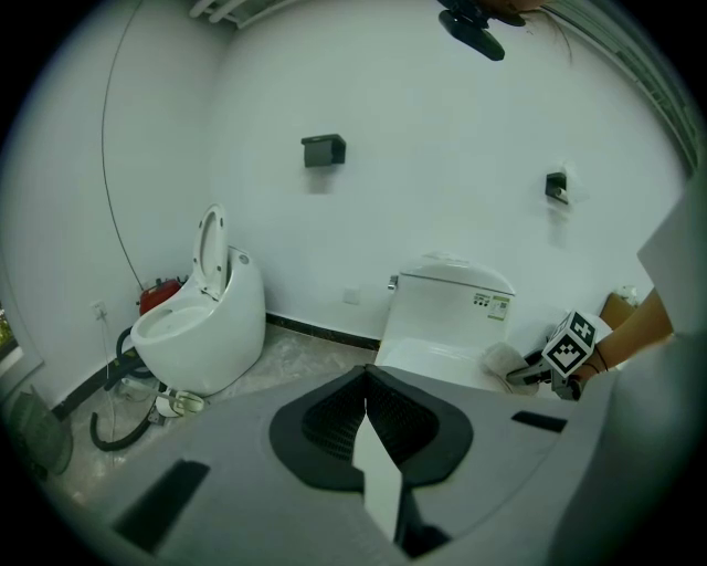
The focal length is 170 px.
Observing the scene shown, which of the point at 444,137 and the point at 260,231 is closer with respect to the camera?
the point at 444,137

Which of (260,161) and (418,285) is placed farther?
(260,161)

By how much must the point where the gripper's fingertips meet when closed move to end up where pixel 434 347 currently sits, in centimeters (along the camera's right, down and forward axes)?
(22.6, 14.6, 36.0)

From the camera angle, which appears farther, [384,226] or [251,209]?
[251,209]

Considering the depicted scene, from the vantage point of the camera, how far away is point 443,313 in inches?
18.38

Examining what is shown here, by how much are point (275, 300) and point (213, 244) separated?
535mm

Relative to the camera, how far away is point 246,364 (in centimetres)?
72.1

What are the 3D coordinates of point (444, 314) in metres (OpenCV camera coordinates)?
(0.259, 0.095, 0.466)

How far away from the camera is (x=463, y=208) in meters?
0.62

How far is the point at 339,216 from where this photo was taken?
76.2 centimetres

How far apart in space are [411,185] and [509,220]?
48.1cm

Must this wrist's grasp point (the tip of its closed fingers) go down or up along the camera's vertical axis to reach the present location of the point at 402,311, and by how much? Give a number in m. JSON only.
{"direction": "down", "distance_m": 0.033}

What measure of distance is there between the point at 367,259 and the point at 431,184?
0.45 m

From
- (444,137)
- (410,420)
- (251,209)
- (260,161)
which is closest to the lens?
(410,420)

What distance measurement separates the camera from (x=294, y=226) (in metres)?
0.83

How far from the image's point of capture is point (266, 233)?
0.89m

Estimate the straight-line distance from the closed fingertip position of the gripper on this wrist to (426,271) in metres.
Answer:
0.41

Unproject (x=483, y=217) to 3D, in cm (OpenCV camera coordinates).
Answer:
(54.9, -29.1, 60.7)

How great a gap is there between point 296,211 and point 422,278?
0.71 metres

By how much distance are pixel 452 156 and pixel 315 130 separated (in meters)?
0.65

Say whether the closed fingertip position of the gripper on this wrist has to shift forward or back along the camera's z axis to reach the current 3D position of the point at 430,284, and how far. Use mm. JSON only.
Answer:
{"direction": "forward", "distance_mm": 355}

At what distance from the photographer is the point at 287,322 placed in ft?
3.56

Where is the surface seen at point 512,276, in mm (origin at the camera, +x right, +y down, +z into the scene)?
(755, -31, 651)

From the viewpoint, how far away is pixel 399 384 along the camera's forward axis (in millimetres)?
82

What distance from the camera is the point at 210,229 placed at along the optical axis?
624mm

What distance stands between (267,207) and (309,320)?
729mm

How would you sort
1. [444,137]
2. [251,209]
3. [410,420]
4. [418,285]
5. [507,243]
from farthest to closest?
[251,209]
[507,243]
[444,137]
[418,285]
[410,420]
